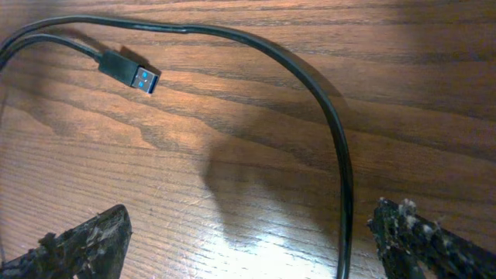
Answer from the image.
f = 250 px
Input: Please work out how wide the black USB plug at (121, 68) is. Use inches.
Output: 0.6 inches
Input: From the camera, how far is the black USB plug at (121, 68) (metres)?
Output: 0.156 metres
